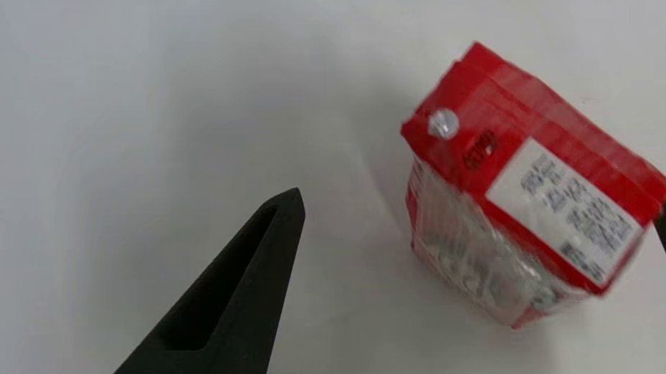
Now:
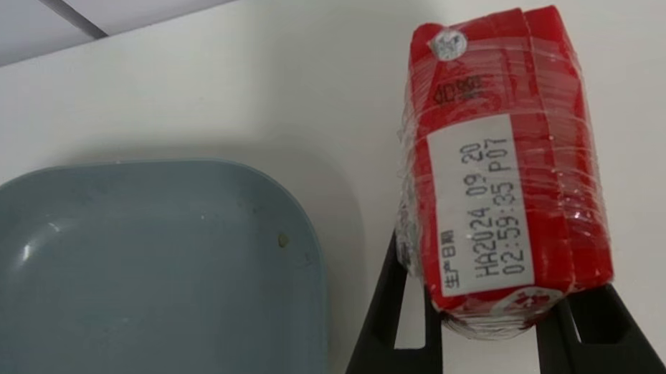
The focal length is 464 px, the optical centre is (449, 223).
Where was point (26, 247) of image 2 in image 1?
out of view
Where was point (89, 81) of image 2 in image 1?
out of view
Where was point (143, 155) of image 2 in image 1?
out of view
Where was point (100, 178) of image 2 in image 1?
out of view
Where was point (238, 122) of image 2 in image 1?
out of view
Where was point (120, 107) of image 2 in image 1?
out of view
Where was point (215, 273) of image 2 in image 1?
out of view
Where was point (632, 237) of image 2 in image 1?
out of view
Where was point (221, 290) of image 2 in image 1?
out of view
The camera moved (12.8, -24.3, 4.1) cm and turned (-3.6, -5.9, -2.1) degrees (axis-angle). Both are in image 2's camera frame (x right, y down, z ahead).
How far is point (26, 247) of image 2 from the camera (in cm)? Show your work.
Same point in image 1: out of view, so can't triangulate
Depth ≈ 17.2 cm
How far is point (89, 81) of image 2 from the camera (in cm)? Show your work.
Same point in image 1: out of view, so can't triangulate
Depth ≈ 19.9 cm
